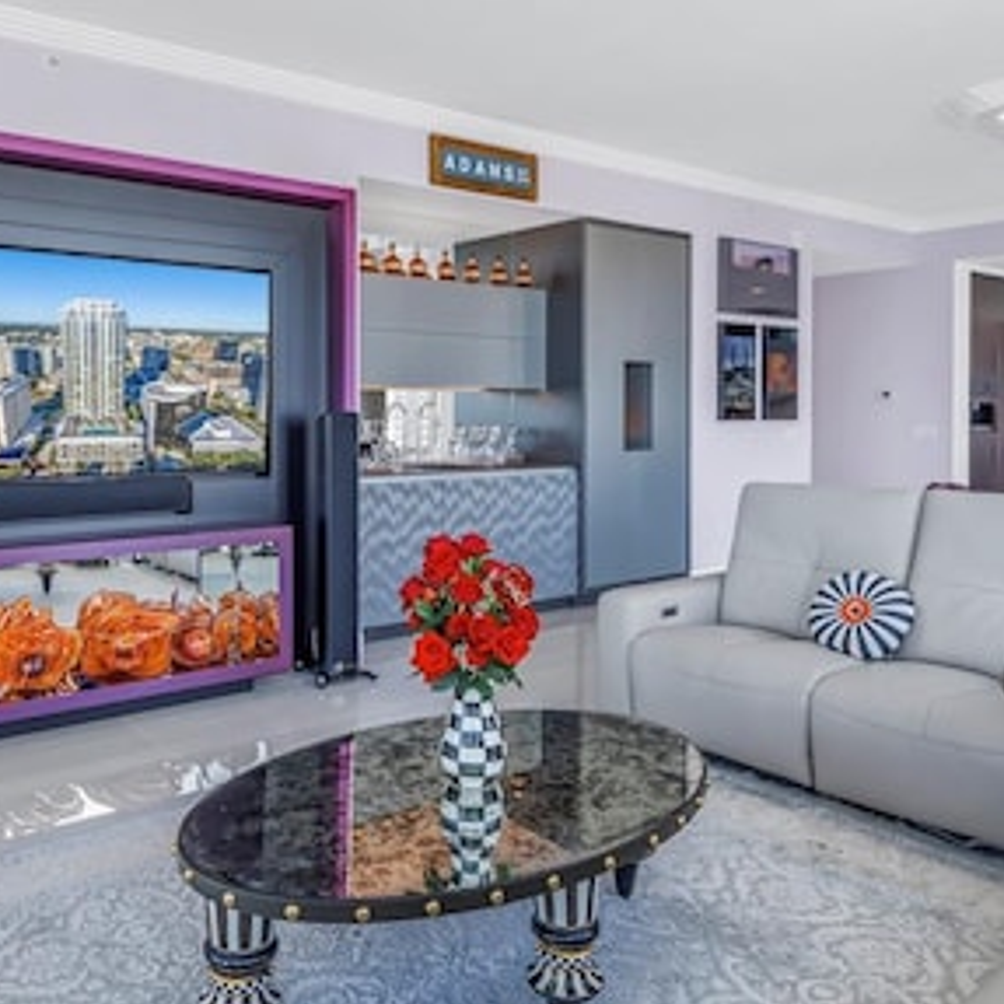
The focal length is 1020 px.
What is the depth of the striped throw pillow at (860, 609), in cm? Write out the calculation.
Edges: (805, 614), (916, 614)
Physical size: about 36.7 cm
Apparent size = 916 - 805 = 111 px
Depth = focal length * physical size / apparent size = 1020 * 36.7 / 111 = 337.2 cm
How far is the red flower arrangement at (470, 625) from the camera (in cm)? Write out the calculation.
Edges: (466, 531), (465, 696)
Physical size: about 34.1 cm
Apparent size = sqrt((466 - 465)^2 + (696 - 531)^2) = 165 px
Depth = focal length * physical size / apparent size = 1020 * 34.1 / 165 = 210.8 cm
